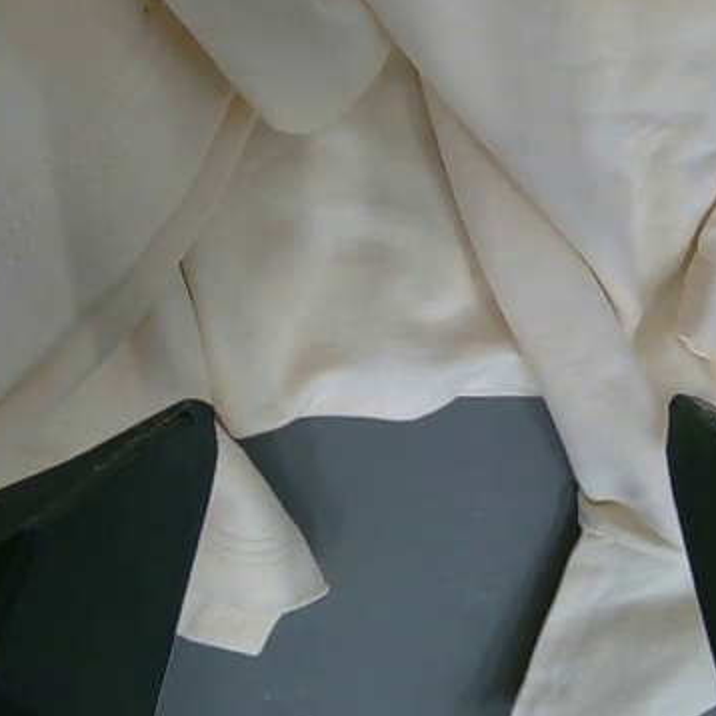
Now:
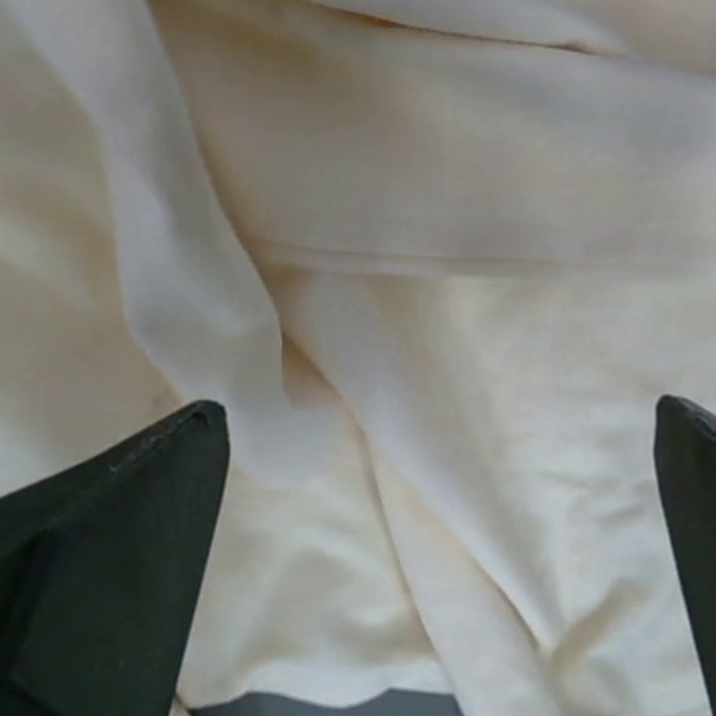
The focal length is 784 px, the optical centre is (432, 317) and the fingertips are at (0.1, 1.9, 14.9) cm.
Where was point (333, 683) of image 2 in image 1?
[397, 392]
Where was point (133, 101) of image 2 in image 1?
out of view
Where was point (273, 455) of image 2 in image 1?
[299, 90]
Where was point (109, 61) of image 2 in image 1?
out of view
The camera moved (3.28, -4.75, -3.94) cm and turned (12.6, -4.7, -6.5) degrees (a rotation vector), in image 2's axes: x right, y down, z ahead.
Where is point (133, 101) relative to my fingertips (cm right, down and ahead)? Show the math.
In image 1: out of view, so can't triangulate
Depth by eye: about 15.6 cm
Right of the camera = (x - centre x) * depth / focal length = (133 - 432) * 15.6 / 784 = -5.9 cm
Down from the camera = (y - centre y) * depth / focal length = (101 - 317) * 15.6 / 784 = -4.3 cm
From the fingertips = (right, down, depth) - fingertips = (-5.9, -4.3, 15.6) - (0.1, 1.9, 14.9) = (-6.0, -6.2, 0.7) cm
If I closed now, would that point be between the fingertips? no
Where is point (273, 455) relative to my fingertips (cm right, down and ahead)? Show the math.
In image 1: (299, 90)
Lens distortion: small
With the camera's turn undone = (299, 90) rotated by (-12.6, 4.7, 6.5) degrees = (384, 260)
Parallax in y = 260 - 455 = -195 px
Pixels from centre = 260 - 317 = -57 px
Depth = (focal length * move down - pixels from centre * move ahead) / parallax = (784 * (-4.75) - (-57) * (-3.94)) / (-195) = (-3724 - 224.58) / (-195) = -3948.58 / (-195) = 20.2 cm
Right of the camera = (x - centre x) * depth / focal length = (273 - 432) * 20.2 / 784 = -4.1 cm
Down from the camera = (y - centre y) * depth / focal length = (455 - 317) * 20.2 / 784 = 3.6 cm
From the fingertips = (right, down, depth) - fingertips = (-4.1, 3.6, 20.2) - (0.1, 1.9, 14.9) = (-4.2, 1.7, 5.3) cm
If I closed now, would that point be between the fingertips? no
